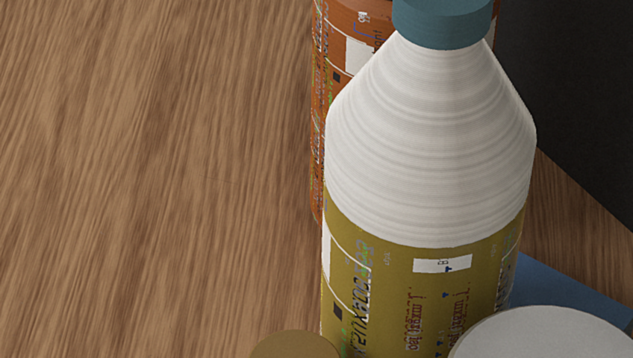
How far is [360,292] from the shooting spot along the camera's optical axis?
489mm

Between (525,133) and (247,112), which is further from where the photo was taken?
(247,112)

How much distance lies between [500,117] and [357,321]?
3.76 inches

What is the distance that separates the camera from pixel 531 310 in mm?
469

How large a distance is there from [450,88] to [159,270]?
0.693 ft

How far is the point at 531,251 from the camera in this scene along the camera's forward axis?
0.619 meters

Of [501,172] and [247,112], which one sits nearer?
[501,172]

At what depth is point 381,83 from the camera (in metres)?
0.448

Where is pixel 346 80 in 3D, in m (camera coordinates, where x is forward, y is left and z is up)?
(0.546, -0.011, 0.037)

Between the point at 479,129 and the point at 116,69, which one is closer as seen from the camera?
the point at 479,129

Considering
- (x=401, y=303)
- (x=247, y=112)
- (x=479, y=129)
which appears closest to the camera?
(x=479, y=129)

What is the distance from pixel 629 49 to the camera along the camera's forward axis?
0.579 m

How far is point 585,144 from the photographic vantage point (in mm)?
631

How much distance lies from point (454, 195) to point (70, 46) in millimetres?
316

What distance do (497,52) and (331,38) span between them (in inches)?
5.68

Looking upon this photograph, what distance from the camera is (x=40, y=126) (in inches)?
26.38

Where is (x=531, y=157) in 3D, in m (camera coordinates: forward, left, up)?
(0.464, -0.069, 0.007)

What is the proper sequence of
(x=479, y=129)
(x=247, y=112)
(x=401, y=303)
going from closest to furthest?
(x=479, y=129) < (x=401, y=303) < (x=247, y=112)

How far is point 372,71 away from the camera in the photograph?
1.487 ft

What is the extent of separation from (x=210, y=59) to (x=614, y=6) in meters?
0.213

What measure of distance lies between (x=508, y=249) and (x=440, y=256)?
2.9cm

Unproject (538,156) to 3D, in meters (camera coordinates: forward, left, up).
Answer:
(0.660, -0.101, 0.010)

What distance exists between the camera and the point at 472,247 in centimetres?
46.6
